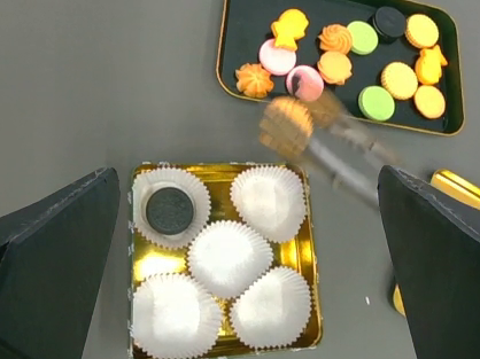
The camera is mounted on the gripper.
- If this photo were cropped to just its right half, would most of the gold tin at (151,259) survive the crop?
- no
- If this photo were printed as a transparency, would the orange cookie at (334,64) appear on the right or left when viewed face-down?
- left
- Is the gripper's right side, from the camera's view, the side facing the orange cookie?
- yes
